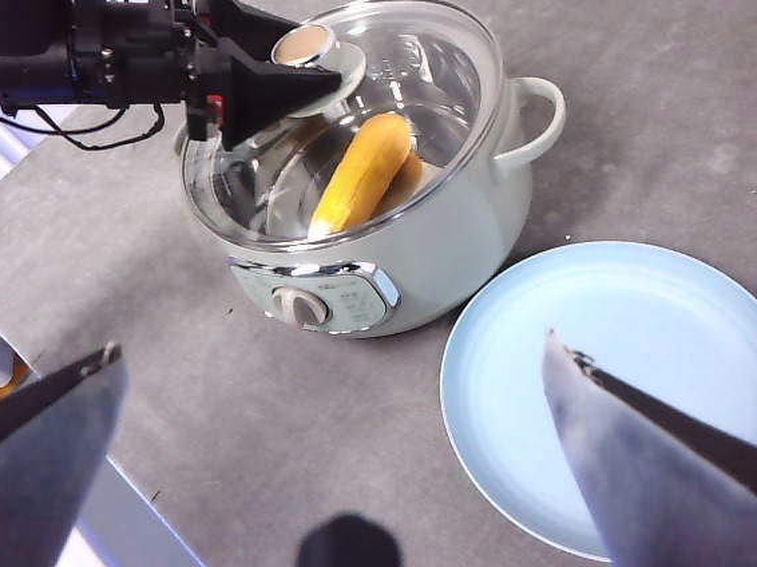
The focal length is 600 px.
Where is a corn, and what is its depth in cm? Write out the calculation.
Location: (380, 146)
Endpoints: (337, 166), (383, 194)
Size in pixels = √((383 - 337)² + (194 - 166)²) = 54 px
Real size ≈ 4.1 cm
Distance from the camera = focal length · real size / size in pixels = 600 · 4.1 / 54 = 45.6 cm
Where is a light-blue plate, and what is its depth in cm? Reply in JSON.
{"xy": [669, 325], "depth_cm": 38.6}
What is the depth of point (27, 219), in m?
0.738
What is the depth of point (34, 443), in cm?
7.9
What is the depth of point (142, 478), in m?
0.469
